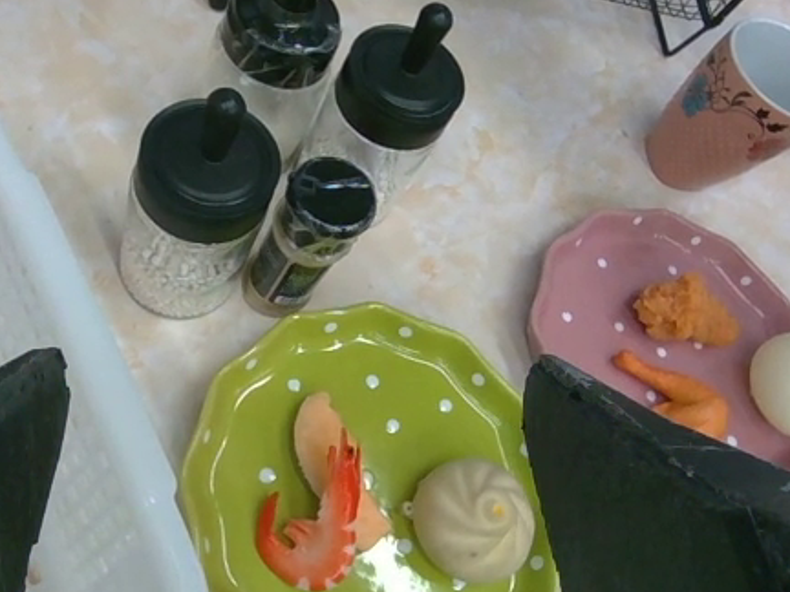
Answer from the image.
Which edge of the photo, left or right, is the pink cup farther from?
left
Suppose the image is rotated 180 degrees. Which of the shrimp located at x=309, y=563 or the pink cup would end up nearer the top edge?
the shrimp
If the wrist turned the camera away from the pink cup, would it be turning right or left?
left
